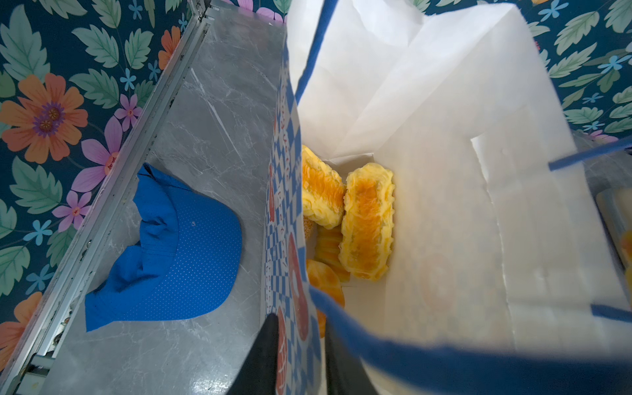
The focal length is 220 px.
my fingertips and the blue cap at (170, 246), less than 50 cm apart? Answer in JSON. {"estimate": true}
